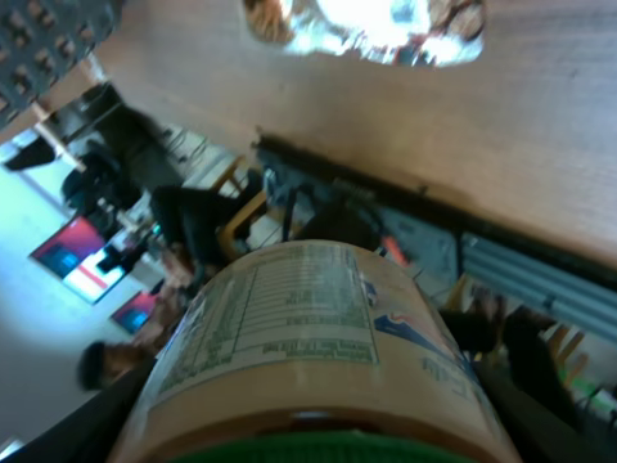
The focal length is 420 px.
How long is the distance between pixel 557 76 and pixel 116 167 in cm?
349.4

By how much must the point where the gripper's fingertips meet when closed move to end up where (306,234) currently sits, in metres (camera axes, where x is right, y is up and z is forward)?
(-0.005, 0.032, 0.256)

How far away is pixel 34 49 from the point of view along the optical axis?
341 mm

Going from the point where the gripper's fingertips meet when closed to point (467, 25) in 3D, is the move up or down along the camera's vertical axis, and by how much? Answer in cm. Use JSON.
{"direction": "up", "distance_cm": 13.5}

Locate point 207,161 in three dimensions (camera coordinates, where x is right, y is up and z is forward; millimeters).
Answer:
(-758, 528, 3170)

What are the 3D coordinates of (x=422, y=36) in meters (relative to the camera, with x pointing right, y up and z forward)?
(0.056, 0.095, 0.201)

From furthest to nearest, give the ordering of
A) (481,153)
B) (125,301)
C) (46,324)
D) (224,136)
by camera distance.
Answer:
(46,324), (125,301), (224,136), (481,153)

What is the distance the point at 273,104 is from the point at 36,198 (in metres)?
3.77

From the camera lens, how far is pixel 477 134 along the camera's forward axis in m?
0.25

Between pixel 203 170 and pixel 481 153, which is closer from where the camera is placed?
pixel 481 153

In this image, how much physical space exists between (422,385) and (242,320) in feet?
0.11

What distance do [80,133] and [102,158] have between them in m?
0.27

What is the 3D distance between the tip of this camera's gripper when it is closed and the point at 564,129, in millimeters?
193

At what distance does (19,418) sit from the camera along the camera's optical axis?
3301mm

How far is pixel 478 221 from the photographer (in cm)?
30.8

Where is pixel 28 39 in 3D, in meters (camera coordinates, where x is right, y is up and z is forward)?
(-0.220, 0.152, 0.333)

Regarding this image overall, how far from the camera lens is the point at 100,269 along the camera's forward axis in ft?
9.02

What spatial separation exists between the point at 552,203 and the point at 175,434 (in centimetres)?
25.7

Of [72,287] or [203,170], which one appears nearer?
[72,287]

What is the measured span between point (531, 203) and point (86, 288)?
2.98 metres

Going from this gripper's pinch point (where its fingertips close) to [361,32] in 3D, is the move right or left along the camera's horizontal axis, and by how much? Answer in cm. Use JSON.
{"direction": "right", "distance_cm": 2.4}

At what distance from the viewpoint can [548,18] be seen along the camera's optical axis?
0.584ft

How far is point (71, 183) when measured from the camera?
3.36 m

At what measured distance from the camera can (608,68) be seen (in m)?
0.17

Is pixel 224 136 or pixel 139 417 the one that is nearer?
pixel 139 417

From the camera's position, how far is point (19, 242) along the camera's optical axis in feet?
11.15

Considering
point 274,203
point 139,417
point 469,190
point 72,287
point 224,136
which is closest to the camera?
point 139,417
